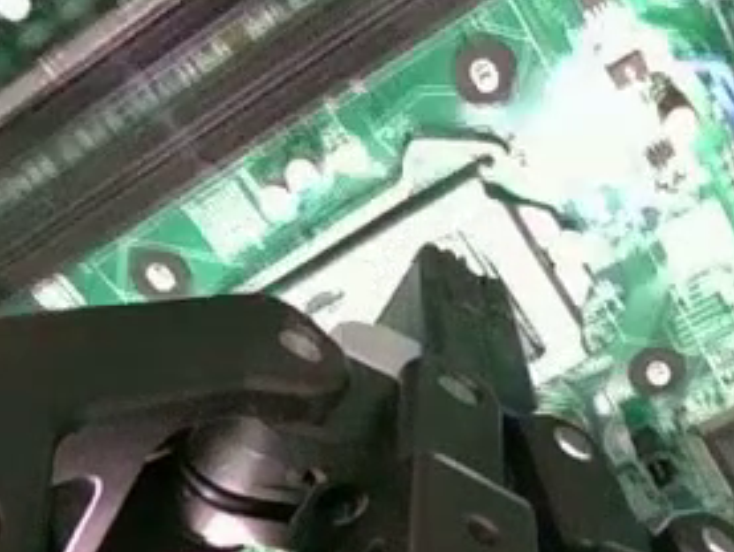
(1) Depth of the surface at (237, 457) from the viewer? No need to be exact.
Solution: Approximately 11 cm
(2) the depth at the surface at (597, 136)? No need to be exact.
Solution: Approximately 20 cm
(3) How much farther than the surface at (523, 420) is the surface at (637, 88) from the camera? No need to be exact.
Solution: Approximately 7 cm
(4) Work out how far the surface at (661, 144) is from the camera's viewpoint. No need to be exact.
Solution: Approximately 20 cm
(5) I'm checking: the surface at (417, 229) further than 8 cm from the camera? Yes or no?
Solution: Yes
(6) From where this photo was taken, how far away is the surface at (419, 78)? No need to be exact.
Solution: Approximately 20 cm
